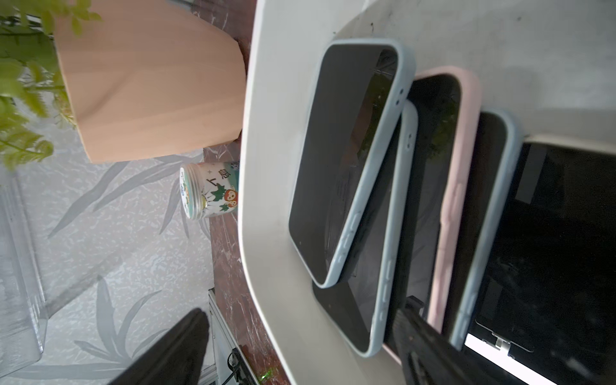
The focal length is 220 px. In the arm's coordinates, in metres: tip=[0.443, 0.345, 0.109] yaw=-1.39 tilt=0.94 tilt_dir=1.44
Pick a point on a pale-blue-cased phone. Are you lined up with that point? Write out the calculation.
Pale-blue-cased phone: at (383, 266)
Where the gripper would land, going straight down: (375, 273)
Error right in the picture ≈ 0.005 m
Error up in the picture ≈ 0.007 m
Picture right, in the arm's axes = (cos(yaw), sin(yaw)) = (cos(-1.39), sin(-1.39)) = (0.180, -0.984)
Picture up, in the arm's axes = (-sin(yaw), cos(yaw)) = (0.984, 0.180)
Move = error right × picture right + error up × picture up = 0.005 × (0.180, -0.984) + 0.007 × (0.984, 0.180) = (0.008, -0.004) m
New position = tip + move = (0.443, 0.345) + (0.008, -0.004) = (0.451, 0.341) m
Distance to move = √(0.008² + (-0.004)²) = 0.009 m
Lined up (within 0.02 m)? 0.009 < 0.02, so yes
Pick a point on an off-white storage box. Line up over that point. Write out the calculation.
Off-white storage box: at (276, 166)
Where the gripper would land, going straight down: (375, 273)
Error right in the picture ≈ -0.089 m
Error up in the picture ≈ 0.053 m
Picture right, in the arm's axes = (cos(yaw), sin(yaw)) = (cos(-1.39), sin(-1.39)) = (0.180, -0.984)
Picture up, in the arm's axes = (-sin(yaw), cos(yaw)) = (0.984, 0.180)
Move = error right × picture right + error up × picture up = -0.089 × (0.180, -0.984) + 0.053 × (0.984, 0.180) = (0.036, 0.097) m
New position = tip + move = (0.443, 0.345) + (0.036, 0.097) = (0.479, 0.442) m
Distance to move = √(0.036² + 0.097²) = 0.103 m
Lined up before the move (within 0.02 m)? 0.103 ≥ 0.02, so no
